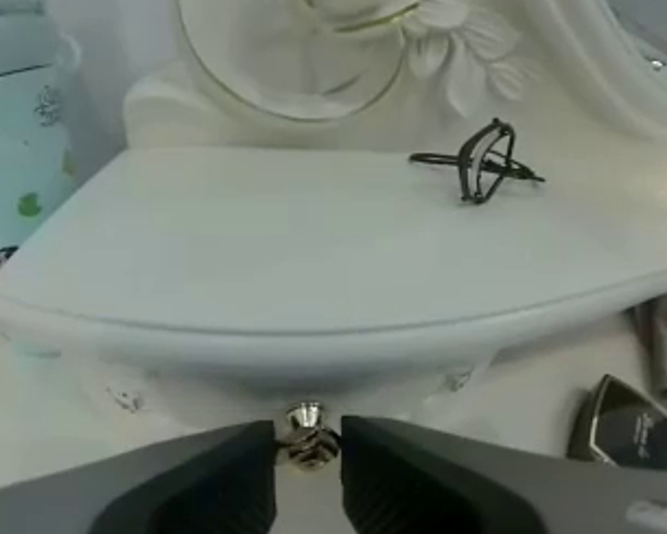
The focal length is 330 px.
Out of the spot at pixel (340,64) and the spot at pixel (333,320), which is closer in? Reply in plain English.
Answer:
Looking at the spot at pixel (340,64) and the spot at pixel (333,320), the camera sits closer to the spot at pixel (333,320).
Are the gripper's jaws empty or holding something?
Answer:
Holding something
Looking at this photo, what's the depth of the gold drawer knob located at (302,436)? Reply in plain English.
Answer:
Looking through the camera, the gold drawer knob located at (302,436) is about 4.0 inches away.
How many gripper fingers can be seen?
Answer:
There are two gripper fingers.
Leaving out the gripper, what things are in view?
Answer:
White furniture, a shiny metal knob, a black hair clip, a dark object with writing, a pale blue object
Say which is more distant from the camera: the spot at pixel (53,511) or the spot at pixel (488,467). Reply in plain English.
Answer:
For the spot at pixel (53,511) versus the spot at pixel (488,467), the deeper object is the spot at pixel (488,467).
